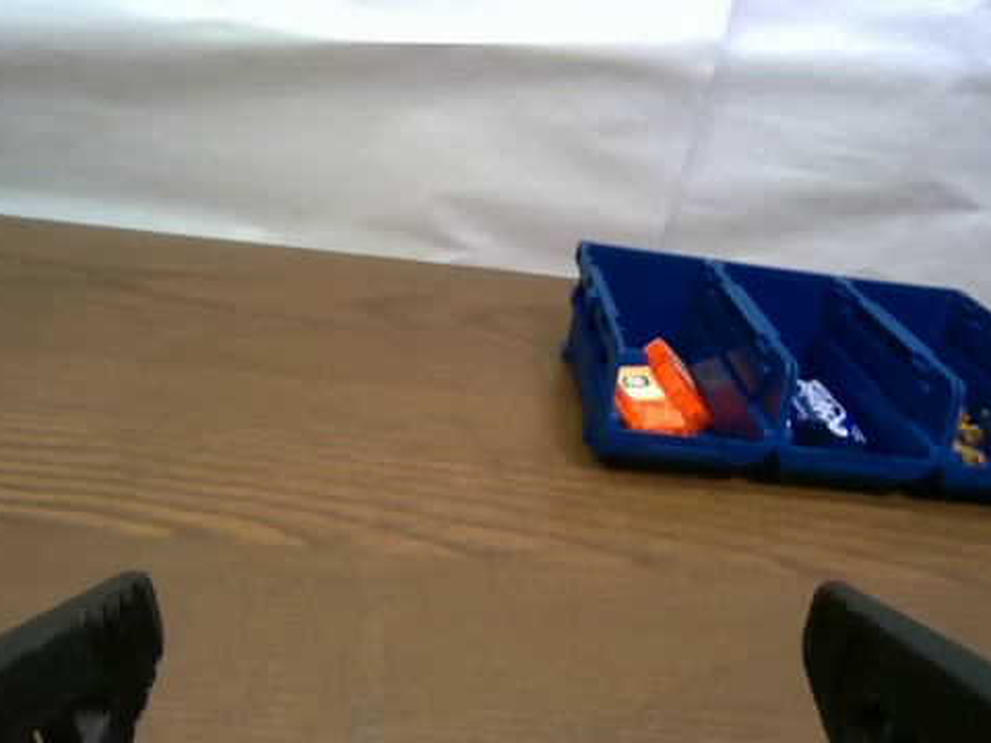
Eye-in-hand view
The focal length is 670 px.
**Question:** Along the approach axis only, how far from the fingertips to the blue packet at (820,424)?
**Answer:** About 11.3 inches.

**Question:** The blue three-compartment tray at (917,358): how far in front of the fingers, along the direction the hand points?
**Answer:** About 12.0 inches.

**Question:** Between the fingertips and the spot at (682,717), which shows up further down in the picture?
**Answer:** The spot at (682,717).

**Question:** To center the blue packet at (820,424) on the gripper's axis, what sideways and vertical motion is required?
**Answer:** Right by 7.6 inches, then down by 5.2 inches.

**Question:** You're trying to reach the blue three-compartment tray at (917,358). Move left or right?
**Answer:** Right.

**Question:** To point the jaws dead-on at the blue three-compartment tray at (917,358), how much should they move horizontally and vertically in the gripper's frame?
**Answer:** Right by 9.8 inches, then down by 3.7 inches.

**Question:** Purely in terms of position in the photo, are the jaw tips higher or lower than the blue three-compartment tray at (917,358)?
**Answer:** Lower.

